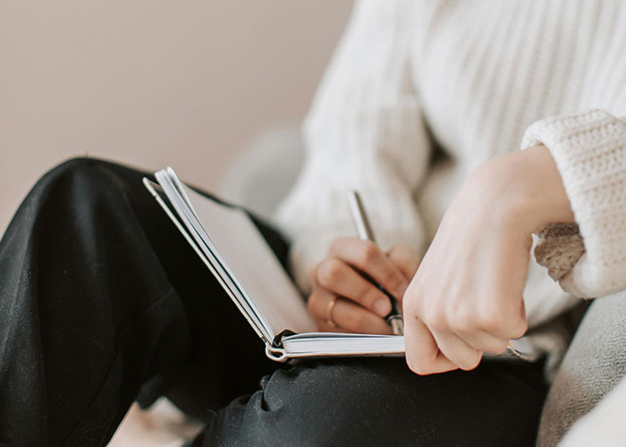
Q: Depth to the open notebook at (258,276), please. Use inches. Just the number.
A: 22.5
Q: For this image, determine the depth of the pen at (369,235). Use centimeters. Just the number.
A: 61.7
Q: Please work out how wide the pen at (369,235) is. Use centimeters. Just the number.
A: 1.0
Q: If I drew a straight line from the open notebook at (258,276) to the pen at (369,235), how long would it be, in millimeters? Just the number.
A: 92
